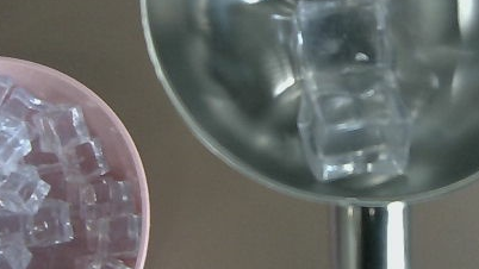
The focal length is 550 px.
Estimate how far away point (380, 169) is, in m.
0.141
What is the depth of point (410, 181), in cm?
13.8
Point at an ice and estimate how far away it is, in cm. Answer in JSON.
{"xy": [354, 118], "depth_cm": 15.2}
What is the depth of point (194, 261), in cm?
36.6
